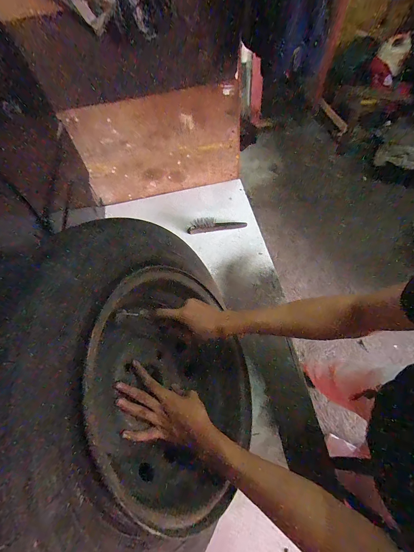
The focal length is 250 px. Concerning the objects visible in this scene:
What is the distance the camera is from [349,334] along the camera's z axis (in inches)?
16.88

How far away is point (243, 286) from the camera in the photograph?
783mm

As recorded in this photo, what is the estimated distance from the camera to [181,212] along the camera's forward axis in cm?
92.1

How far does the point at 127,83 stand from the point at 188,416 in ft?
2.662

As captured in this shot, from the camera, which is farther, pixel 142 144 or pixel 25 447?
pixel 142 144

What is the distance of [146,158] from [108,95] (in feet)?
0.685

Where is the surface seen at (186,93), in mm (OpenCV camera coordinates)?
(-57, -507, 692)

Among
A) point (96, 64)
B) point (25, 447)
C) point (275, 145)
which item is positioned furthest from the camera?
point (275, 145)

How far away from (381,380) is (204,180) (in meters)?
0.919

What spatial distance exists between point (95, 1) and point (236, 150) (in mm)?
527

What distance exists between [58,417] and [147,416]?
0.135 m

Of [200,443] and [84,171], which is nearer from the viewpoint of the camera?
[200,443]

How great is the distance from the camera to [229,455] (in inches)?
15.27

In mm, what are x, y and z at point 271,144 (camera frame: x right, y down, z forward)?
(255, -517, 978)

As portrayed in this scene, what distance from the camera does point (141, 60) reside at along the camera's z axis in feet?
2.010

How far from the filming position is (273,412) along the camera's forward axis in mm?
619

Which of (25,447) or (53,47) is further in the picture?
(53,47)

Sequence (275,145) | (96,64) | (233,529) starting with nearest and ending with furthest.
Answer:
(233,529) → (96,64) → (275,145)

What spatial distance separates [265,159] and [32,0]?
2.756 ft

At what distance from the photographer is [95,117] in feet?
2.379

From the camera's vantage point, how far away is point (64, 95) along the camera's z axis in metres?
0.668

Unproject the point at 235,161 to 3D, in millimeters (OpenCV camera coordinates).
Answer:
(108, -431, 933)

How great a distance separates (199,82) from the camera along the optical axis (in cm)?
63.8
